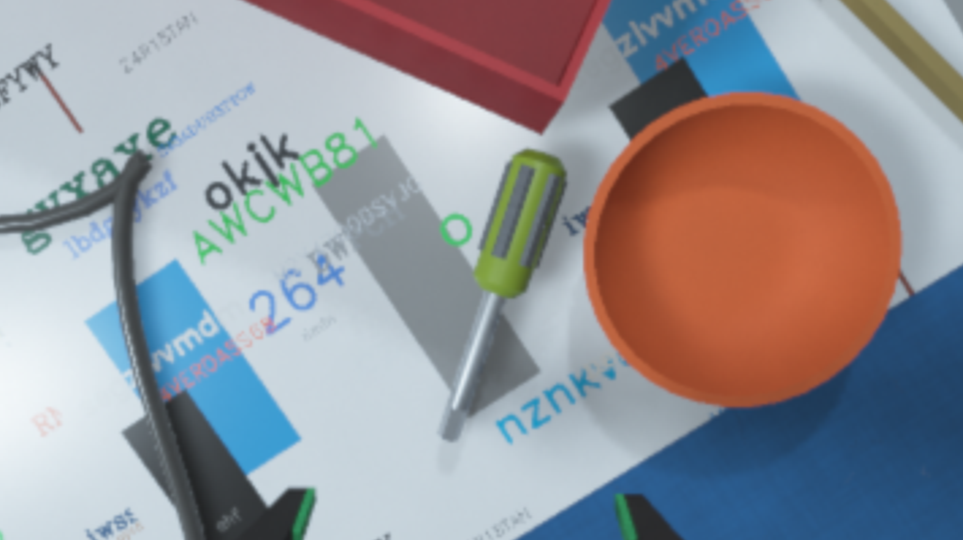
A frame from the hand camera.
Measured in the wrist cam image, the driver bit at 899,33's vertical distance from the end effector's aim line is 10.6 cm up.
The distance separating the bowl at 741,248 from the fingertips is 10.4 cm.
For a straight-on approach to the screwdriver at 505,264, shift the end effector 1.1 cm right and 4.7 cm up.
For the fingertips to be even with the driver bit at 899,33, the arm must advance 5.9 cm.
